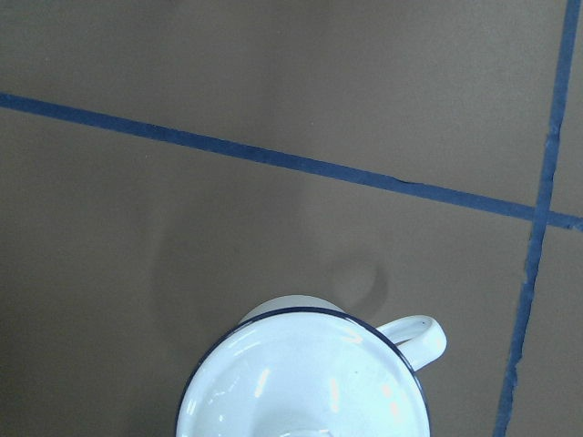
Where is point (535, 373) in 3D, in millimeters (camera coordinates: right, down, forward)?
(164, 103, 283)

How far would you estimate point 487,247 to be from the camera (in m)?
0.286

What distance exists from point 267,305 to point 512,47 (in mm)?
244

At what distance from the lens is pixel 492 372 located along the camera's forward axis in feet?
0.929

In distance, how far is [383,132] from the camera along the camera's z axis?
0.288m

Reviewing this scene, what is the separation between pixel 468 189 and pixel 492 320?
89 mm

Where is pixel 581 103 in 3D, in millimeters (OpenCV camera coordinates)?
(201, -81, 291)

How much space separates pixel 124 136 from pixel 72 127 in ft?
0.117

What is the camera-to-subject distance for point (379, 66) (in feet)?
0.952

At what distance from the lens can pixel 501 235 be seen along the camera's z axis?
0.286 meters

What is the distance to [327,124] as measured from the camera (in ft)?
0.945

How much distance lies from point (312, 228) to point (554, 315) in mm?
173

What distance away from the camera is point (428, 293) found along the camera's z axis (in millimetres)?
284

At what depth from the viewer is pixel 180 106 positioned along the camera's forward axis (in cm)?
28.7

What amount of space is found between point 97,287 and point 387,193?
0.204 metres

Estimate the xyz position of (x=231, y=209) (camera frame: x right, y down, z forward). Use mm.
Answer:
(-40, -7, 285)

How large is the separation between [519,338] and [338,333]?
0.586 ft

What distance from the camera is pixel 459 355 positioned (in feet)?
0.929
